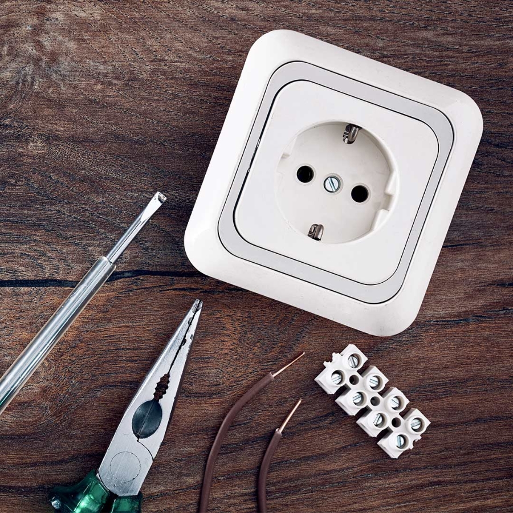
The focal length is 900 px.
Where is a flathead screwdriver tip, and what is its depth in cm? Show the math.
Position in the image: (136, 227)
Edges: (109, 261), (162, 194)
Apparent size = sqrt((162 - 109)^2 + (261 - 194)^2) = 85 px
Actual size: about 2.8 cm
Distance from the camera = focal length * actual size / apparent size = 900 * 2.8 / 85 = 29.6 cm
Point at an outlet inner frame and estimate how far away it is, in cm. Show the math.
Position in the image: (250, 151)
Edges: (298, 278), (370, 85)
Apparent size = sqrt((370 - 298)^2 + (278 - 85)^2) = 206 px
Actual size: about 6.6 cm
Distance from the camera = focal length * actual size / apparent size = 900 * 6.6 / 206 = 28.8 cm
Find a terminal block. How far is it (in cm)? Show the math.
Position in the image: (372, 400)
Edges: (331, 359), (413, 442)
Apparent size = sqrt((413 - 331)^2 + (442 - 359)^2) = 117 px
Actual size: about 4.0 cm
Distance from the camera = focal length * actual size / apparent size = 900 * 4.0 / 117 = 30.8 cm
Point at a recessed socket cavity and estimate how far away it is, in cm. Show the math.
Position in the image: (335, 182)
Edges: (278, 165), (392, 200)
Apparent size = sqrt((392 - 278)^2 + (200 - 165)^2) = 119 px
Actual size: about 4.0 cm
Distance from the camera = focal length * actual size / apparent size = 900 * 4.0 / 119 = 30.3 cm
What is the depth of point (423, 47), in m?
0.316
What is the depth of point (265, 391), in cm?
31.3
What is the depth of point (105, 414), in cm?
30.6
